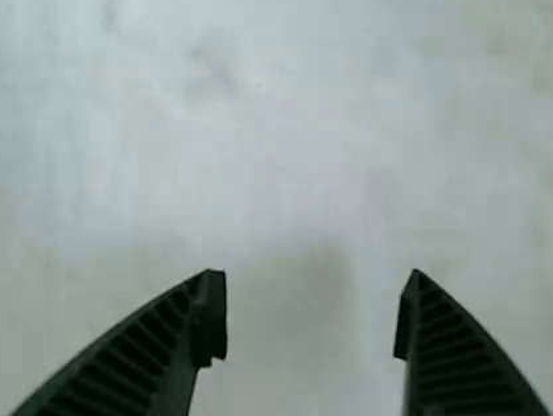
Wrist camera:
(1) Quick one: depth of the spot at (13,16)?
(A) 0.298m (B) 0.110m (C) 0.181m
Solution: C
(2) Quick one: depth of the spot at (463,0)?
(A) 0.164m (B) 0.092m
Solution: A
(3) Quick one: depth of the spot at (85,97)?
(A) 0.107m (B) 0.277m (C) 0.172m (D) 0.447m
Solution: C
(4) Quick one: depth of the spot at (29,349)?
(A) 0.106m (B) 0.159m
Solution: B
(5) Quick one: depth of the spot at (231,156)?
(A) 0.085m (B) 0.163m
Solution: B
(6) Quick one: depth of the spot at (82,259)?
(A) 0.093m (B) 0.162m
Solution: B
